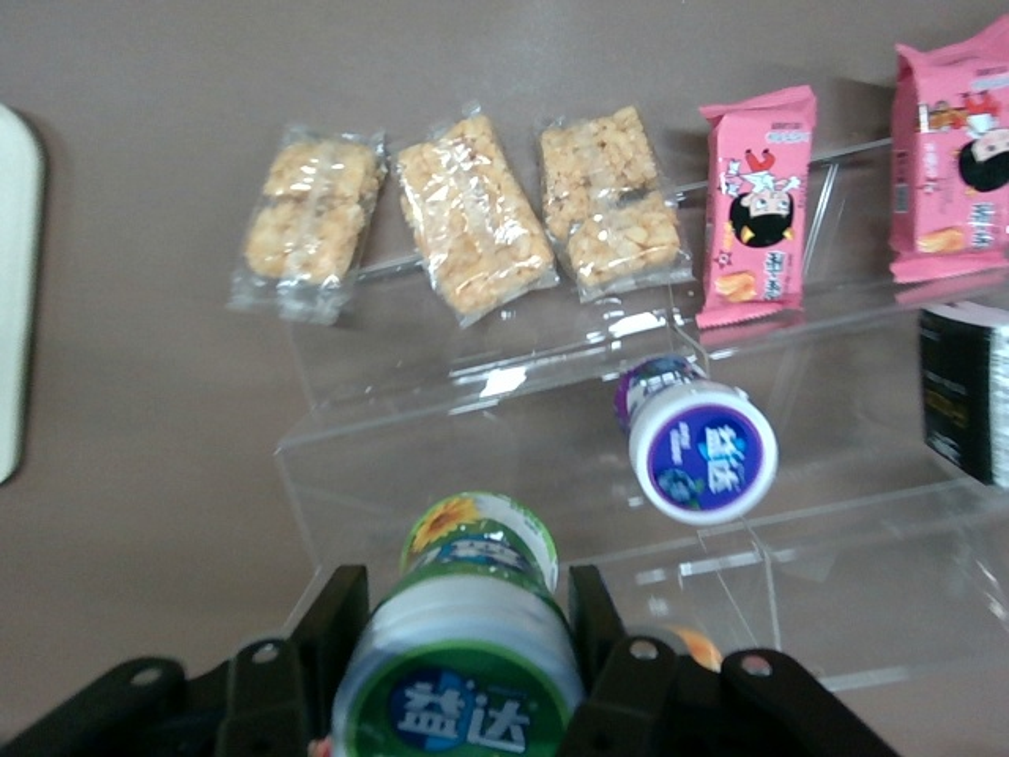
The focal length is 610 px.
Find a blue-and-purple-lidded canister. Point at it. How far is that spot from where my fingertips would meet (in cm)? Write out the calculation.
Where the fingertips would meet: at (473, 588), depth ≈ 15.5 cm
Blue-and-purple-lidded canister: at (702, 445), depth ≈ 23.3 cm
Ahead = object depth - fingertip depth = 23.3 - 15.5 = 7.8 cm
Right of the fingertips ≈ 8.3 cm
Down from the fingertips ≈ -2.8 cm
Total distance = √(ahead² + right² + down²) = √(7.8² + 8.3² + (-2.8)²) = 11.7 cm
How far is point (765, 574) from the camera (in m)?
0.429
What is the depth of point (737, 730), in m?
0.093
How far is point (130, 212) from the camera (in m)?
0.391
